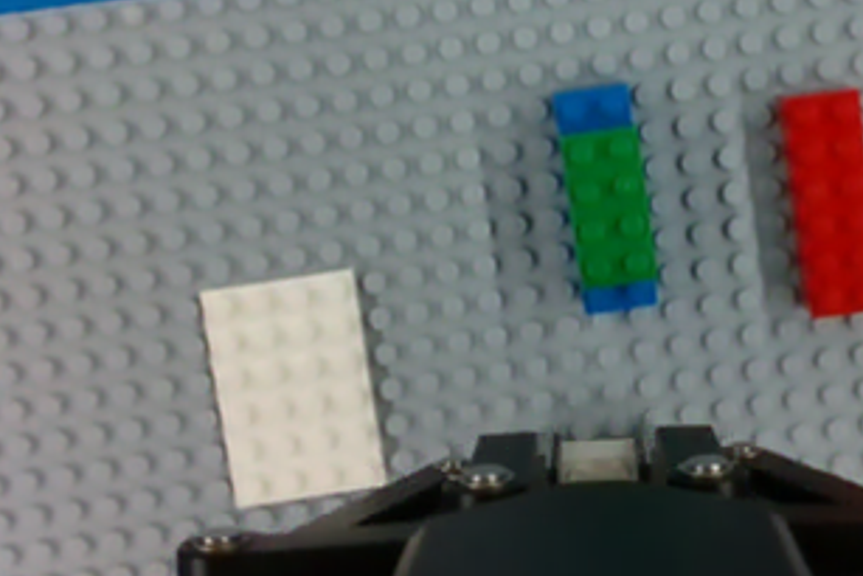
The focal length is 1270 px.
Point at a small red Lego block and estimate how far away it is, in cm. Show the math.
Position in the image: (819, 116)
Opposite edges: (818, 93), (846, 313)
Apparent size = √((846 - 818)² + (313 - 93)²) = 222 px
Real size ≈ 4.8 cm
Depth = focal length · real size / apparent size = 1270 · 4.8 / 222 = 27.5 cm
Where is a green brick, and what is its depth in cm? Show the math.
Position in the image: (602, 155)
Opposite edges: (599, 133), (619, 281)
Apparent size = √((619 - 599)² + (281 - 133)²) = 149 px
Real size ≈ 3.1 cm
Depth = focal length · real size / apparent size = 1270 · 3.1 / 149 = 26.4 cm
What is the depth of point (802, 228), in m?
0.271
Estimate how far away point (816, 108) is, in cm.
26.8
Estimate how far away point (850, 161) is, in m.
0.269
